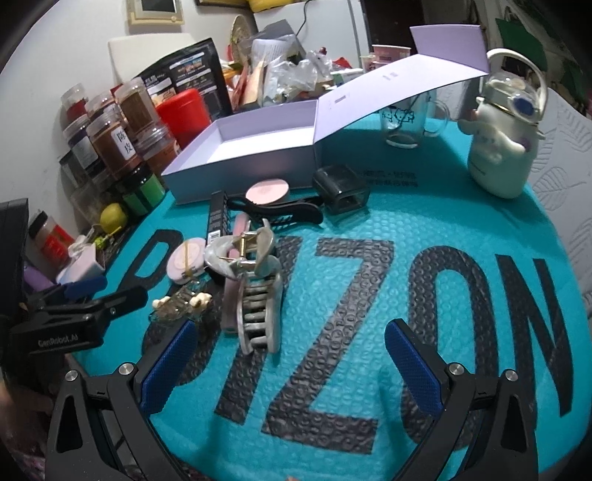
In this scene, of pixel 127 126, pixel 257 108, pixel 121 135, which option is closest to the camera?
pixel 121 135

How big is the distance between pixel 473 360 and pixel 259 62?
68.7 cm

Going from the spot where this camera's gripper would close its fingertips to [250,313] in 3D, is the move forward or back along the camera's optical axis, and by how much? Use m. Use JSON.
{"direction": "forward", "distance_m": 0.034}

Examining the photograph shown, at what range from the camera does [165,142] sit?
12.81 inches

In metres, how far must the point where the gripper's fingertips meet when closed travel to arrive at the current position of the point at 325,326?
0.04

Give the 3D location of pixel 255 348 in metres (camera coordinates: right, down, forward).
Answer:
(-0.027, 0.071, 0.158)

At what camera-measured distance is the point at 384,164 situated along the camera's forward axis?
10.92 inches

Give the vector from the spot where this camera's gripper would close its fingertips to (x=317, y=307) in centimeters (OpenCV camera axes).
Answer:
(1.9, 0.6, 4.1)

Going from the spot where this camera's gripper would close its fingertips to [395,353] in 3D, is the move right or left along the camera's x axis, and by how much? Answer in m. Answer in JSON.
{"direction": "right", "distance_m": 0.052}

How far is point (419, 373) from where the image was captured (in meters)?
0.07

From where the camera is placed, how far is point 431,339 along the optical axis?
0.436 feet

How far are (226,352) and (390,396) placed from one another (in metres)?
0.12

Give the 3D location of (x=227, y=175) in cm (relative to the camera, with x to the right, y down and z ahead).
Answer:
(-8.1, -9.7, 27.0)

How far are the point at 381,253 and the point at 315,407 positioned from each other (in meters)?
0.14

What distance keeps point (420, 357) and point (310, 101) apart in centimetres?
43.8

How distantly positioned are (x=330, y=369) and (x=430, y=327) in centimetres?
8.0

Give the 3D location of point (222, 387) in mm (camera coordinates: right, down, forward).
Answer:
(-51, 99, 142)

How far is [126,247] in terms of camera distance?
288mm

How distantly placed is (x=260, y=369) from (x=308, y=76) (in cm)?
56.4

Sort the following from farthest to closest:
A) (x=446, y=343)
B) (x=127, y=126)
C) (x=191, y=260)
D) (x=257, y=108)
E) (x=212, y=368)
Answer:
(x=257, y=108) > (x=127, y=126) > (x=191, y=260) > (x=212, y=368) > (x=446, y=343)

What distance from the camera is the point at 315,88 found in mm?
463

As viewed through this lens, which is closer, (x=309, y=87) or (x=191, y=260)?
(x=191, y=260)

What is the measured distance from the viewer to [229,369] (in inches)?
5.93

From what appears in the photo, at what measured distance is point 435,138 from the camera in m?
0.31

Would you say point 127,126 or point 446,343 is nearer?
point 446,343

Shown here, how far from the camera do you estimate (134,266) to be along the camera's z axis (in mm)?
249

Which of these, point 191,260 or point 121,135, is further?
point 121,135
